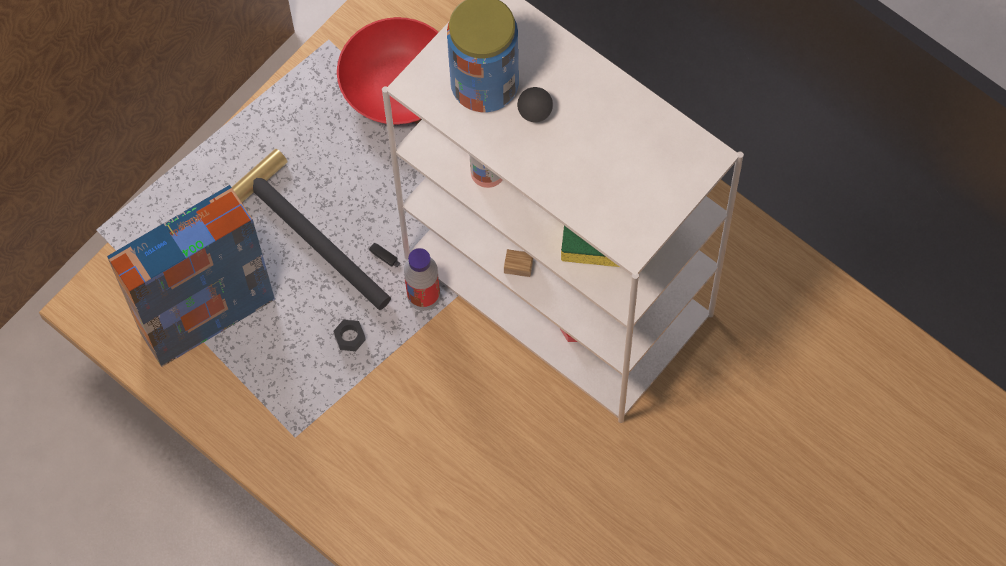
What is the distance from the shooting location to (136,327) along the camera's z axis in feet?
10.938

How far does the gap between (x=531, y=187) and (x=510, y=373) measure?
0.528 metres

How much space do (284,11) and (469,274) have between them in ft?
3.321

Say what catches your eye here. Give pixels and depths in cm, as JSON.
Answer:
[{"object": "block", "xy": [518, 263], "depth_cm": 314.4}, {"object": "hammer", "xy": [305, 226], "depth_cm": 336.1}]

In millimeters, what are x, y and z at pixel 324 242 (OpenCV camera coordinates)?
(-252, -57, 3351)

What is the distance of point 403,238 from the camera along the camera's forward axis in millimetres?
3296

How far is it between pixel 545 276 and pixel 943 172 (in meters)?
0.556

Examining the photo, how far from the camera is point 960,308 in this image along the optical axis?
11.413ft

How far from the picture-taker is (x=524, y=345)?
3.308m

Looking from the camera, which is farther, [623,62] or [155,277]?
[623,62]

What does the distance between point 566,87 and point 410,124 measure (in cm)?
60.5

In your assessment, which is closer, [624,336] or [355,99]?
[624,336]

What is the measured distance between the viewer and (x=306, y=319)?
3.334 m

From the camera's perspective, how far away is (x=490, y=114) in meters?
2.868

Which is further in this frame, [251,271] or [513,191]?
[251,271]

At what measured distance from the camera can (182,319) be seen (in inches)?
126.57

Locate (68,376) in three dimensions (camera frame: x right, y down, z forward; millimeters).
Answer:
(-739, 158, 4031)

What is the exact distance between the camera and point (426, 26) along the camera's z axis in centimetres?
345.9
